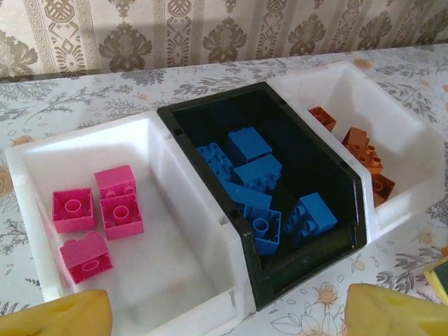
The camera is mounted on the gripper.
(1) Give me the side offset to the magenta tray at (36,158), measured from the fingertips.
Solution: 14.2 cm left
(2) How much does the wrist need to advance for the fingertips to be even with the magenta tray at (36,158)?
Solution: 16.6 cm
